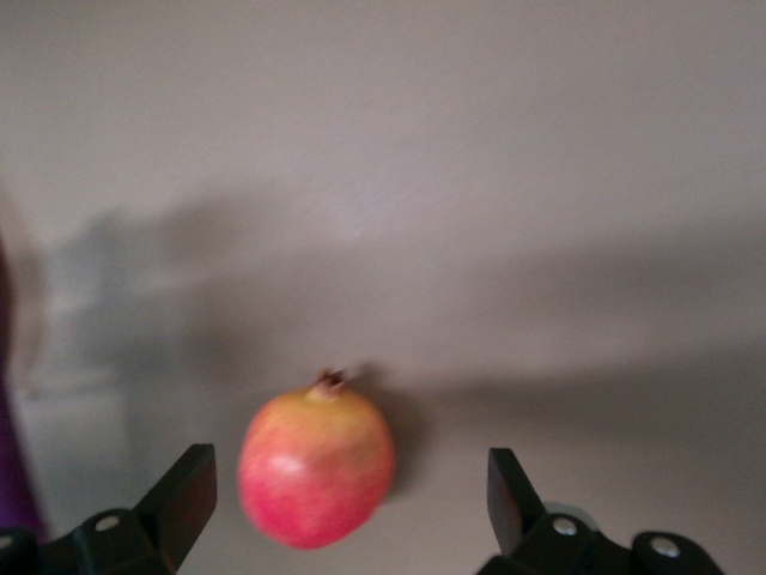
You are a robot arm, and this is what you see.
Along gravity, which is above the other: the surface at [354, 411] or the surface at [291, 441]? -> The surface at [291, 441].
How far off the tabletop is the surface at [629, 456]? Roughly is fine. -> Approximately 0 cm.
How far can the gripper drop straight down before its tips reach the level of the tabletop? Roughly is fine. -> Approximately 10 cm.
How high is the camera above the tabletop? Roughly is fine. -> Approximately 24 cm.
